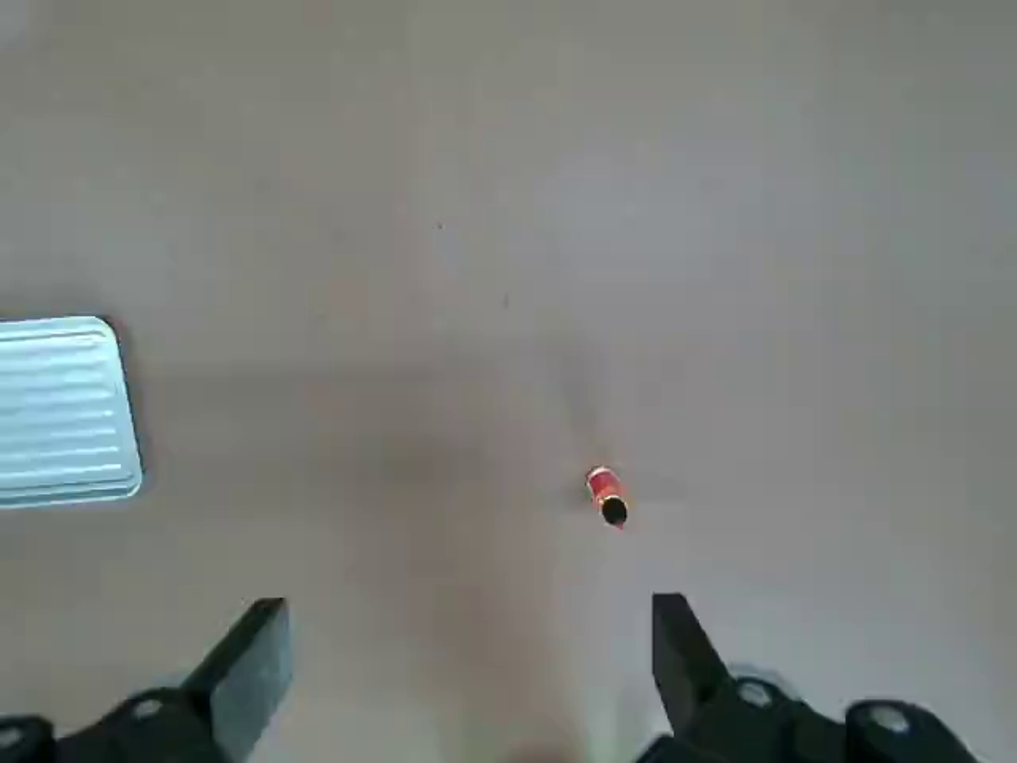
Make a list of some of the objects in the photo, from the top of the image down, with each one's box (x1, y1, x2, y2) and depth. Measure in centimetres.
light blue plastic tray: [0, 316, 143, 509], 65.8 cm
small red bottle: [586, 466, 628, 529], 62.5 cm

